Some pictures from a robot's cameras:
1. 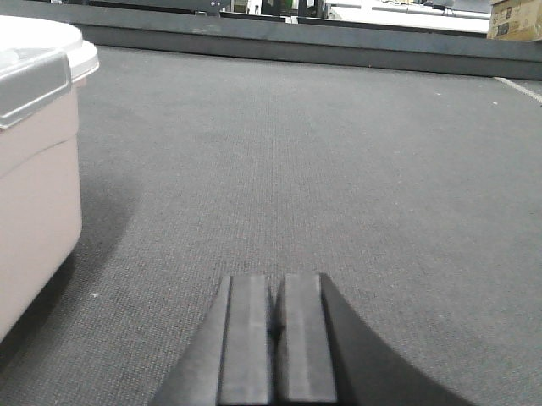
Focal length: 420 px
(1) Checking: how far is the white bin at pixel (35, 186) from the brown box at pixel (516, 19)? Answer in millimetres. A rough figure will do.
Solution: ~1110 millimeters.
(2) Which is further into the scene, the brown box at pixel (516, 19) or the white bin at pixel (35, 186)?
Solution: The brown box.
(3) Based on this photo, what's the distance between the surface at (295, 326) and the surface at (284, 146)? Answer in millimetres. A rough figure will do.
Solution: ~440 millimeters.
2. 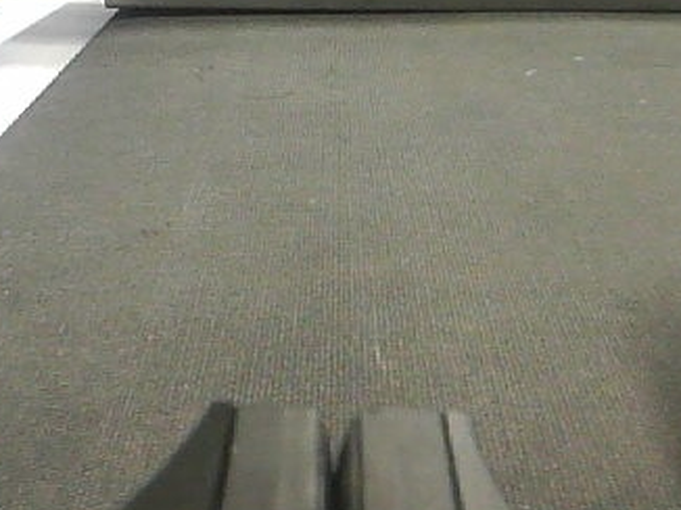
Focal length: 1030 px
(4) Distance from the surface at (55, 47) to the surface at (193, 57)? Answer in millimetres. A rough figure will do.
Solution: ~159 millimeters.
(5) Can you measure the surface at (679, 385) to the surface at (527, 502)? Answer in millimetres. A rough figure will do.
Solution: ~97 millimeters.
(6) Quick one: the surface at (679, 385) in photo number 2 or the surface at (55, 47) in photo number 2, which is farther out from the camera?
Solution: The surface at (55, 47) in photo number 2.
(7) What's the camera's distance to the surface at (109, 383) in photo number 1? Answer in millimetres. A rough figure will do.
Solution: ~222 millimeters.
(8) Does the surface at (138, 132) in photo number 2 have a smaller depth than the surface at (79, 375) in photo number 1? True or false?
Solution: False.
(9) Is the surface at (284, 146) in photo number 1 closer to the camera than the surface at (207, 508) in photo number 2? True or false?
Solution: False.
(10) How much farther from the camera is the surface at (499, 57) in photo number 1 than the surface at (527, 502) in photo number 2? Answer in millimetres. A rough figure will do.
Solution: 612 millimeters.
